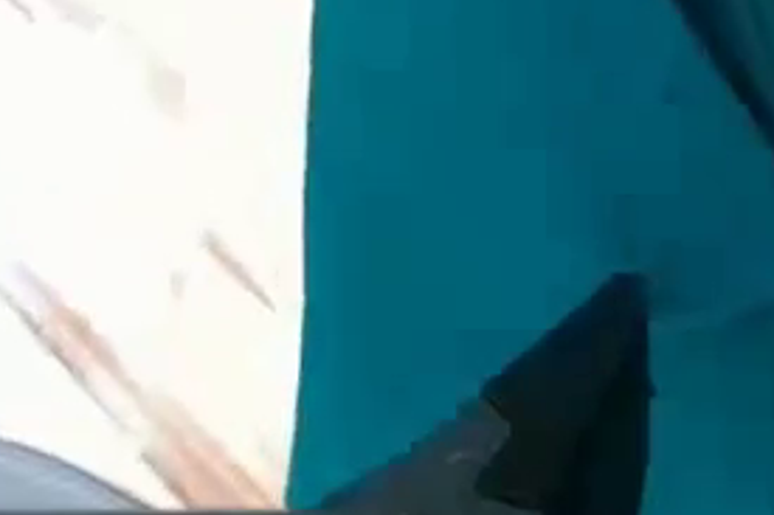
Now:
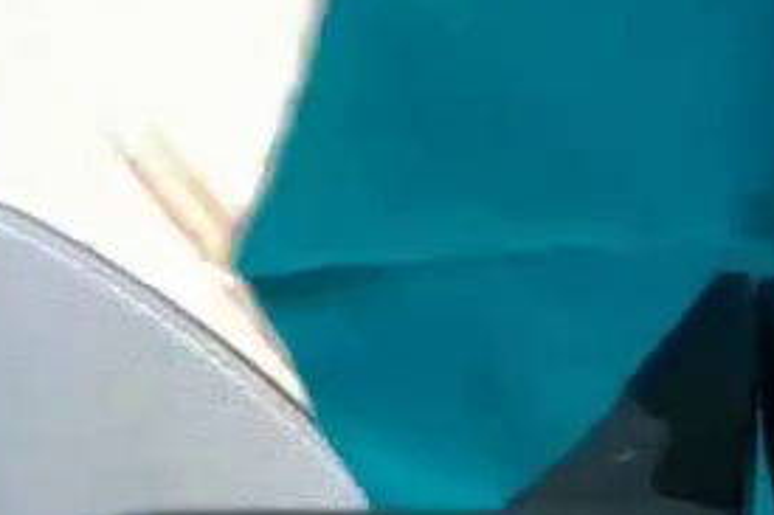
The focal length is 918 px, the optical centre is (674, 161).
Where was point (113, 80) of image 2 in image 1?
[50, 296]
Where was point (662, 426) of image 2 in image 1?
on the gripper
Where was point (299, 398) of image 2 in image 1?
out of view
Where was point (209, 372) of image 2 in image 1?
out of view
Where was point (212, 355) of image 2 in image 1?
out of view
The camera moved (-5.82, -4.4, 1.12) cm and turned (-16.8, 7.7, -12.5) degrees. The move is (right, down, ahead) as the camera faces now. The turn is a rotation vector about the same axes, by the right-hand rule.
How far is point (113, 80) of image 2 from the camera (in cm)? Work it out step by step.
Same point in image 1: (50, 296)
Lens distortion: small
Corrected for the turn = (50, 296) rotated by (16.8, -7.7, 12.5) degrees = (-153, -147)
Parallax in x = -153 - 113 = -266 px
Pixels from centre = -153 - 674 = -827 px
Depth = (focal length × move right - pixels from centre × move ahead) / parallax = (918 × (-5.82) - (-827) × 1.12) / (-266) = (-5342.76 - (-926.24)) / (-266) = -4416.52 / (-266) = 16.6 cm
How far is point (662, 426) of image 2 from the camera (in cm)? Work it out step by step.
Same point in image 1: it moves with the camera, so can't triangulate
Depth ≈ 6.8 cm
